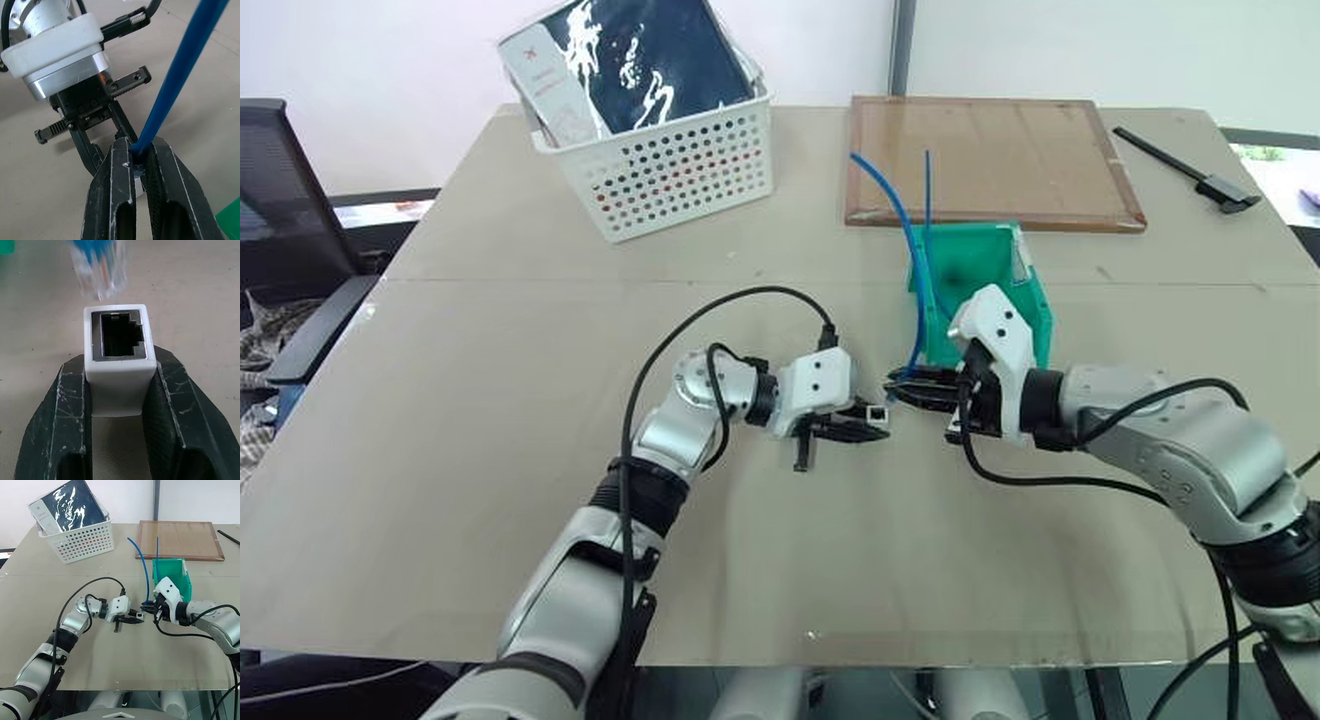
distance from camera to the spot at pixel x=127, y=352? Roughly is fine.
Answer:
91 millimetres
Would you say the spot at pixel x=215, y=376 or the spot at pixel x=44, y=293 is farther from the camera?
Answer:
The spot at pixel x=44, y=293
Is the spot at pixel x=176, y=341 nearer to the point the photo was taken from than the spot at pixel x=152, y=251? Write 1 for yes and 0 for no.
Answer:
1
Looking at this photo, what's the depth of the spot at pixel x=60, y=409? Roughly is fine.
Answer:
66 millimetres
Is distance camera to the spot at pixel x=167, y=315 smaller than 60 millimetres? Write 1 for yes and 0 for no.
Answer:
0
